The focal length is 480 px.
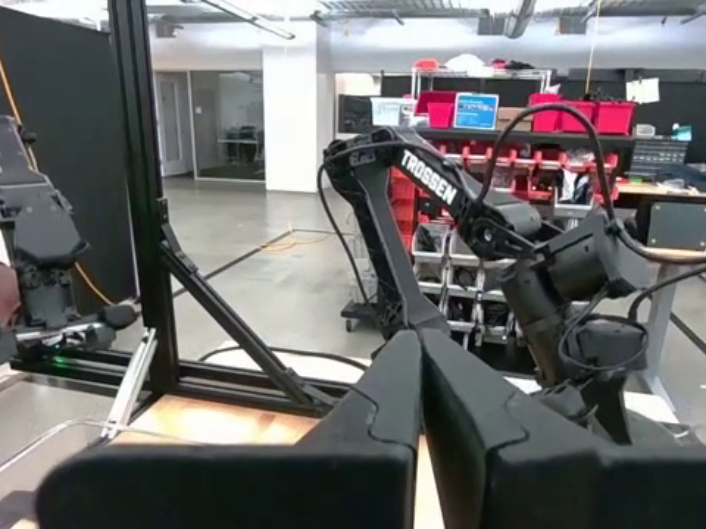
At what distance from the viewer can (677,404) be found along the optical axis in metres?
2.15

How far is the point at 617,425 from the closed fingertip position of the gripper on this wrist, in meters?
0.45

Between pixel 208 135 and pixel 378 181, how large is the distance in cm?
549.1

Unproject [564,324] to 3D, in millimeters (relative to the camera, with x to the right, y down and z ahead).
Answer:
(203, 57, 446)

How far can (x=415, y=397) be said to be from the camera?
7.1 cm

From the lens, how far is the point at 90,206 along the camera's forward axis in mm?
2772

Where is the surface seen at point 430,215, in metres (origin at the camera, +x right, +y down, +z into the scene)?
(0.375, -0.238, 2.275)

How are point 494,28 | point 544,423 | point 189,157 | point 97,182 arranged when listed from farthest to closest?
point 189,157
point 494,28
point 97,182
point 544,423

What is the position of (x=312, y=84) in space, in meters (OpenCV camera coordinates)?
(-0.452, -2.037, 5.361)

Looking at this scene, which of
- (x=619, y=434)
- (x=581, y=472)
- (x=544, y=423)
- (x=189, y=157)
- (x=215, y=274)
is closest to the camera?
(x=581, y=472)

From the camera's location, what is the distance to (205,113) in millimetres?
5588

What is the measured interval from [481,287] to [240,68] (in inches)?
173.96

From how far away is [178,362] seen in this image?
736 millimetres

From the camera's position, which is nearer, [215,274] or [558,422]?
[558,422]

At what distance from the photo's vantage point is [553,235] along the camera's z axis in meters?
0.48

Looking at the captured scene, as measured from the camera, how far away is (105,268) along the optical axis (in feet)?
9.49

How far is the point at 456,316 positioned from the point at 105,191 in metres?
2.19

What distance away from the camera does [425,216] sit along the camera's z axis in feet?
7.50

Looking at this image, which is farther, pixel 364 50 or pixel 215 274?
pixel 364 50

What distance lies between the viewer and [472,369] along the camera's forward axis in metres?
0.08

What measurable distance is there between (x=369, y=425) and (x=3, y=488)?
2.201ft

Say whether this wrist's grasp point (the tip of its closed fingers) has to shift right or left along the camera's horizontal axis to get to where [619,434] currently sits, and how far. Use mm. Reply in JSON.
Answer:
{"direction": "right", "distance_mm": 253}

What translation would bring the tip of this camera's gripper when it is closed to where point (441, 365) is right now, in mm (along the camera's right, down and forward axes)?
(1, -1, -26)

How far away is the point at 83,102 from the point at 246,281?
5.039 ft

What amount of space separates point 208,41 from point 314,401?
5.60m

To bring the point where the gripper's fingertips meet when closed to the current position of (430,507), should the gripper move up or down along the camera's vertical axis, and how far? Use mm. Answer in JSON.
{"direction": "down", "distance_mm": 249}

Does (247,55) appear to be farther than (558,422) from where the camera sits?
Yes
